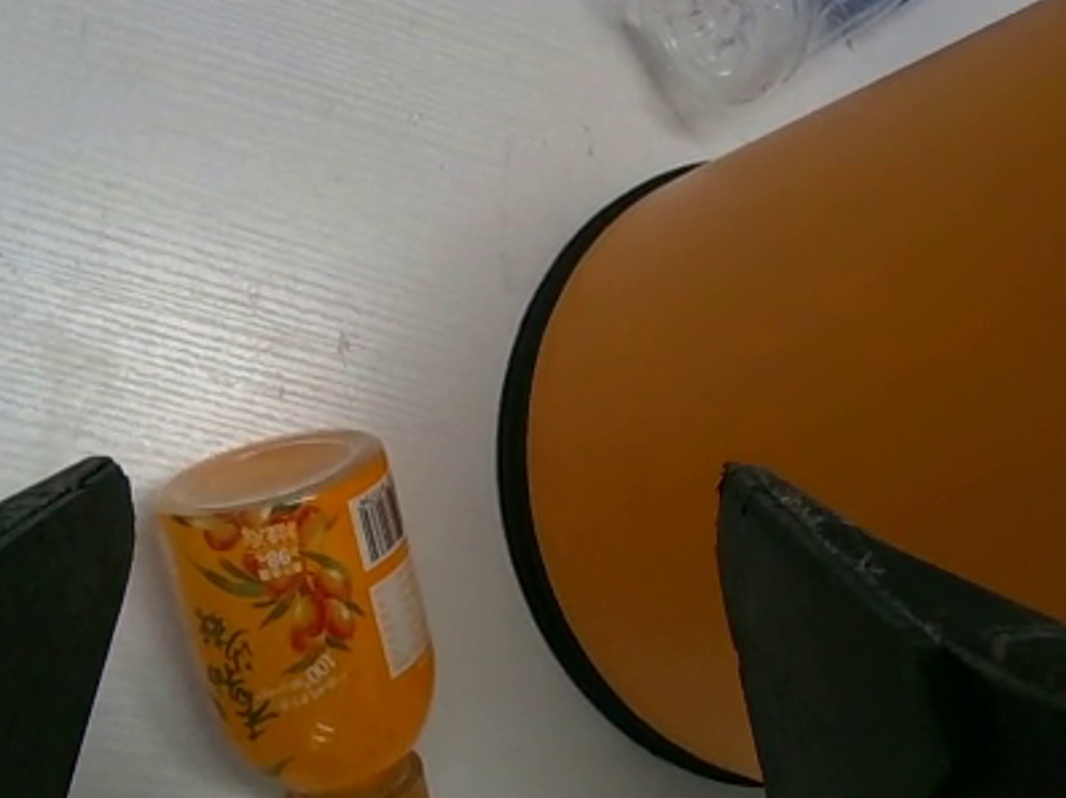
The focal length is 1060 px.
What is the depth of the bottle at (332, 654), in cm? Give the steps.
True size ≈ 5.8 cm
Opposite edges: (207, 687), (426, 630)
Size in pixels = √((426 − 207)² + (687 − 630)²) = 226 px
Distance from the camera = focal length × true size ÷ size in pixels = 1060 × 5.8 ÷ 226 = 27.2 cm
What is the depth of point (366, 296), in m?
0.35
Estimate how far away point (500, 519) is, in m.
0.35
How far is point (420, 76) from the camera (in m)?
0.36
